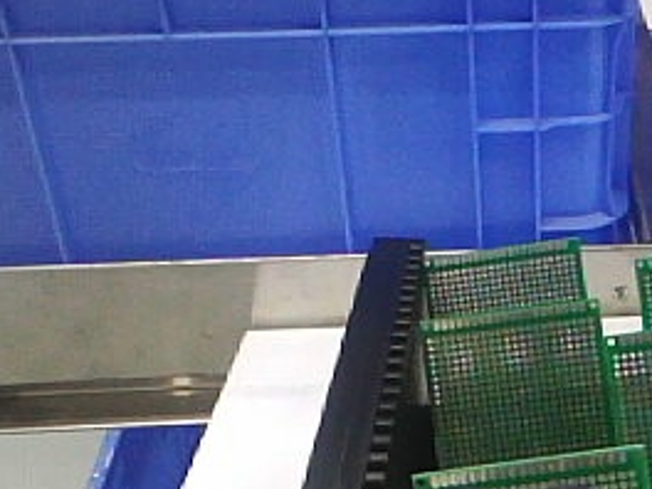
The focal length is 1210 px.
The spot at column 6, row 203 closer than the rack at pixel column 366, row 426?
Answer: No.
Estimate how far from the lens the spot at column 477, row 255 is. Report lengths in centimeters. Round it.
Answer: 45
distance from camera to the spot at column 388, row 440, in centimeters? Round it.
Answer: 32
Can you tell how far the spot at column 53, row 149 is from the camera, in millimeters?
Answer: 590
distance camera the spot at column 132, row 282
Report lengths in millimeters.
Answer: 612
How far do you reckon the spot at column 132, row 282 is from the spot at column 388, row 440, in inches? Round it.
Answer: 12
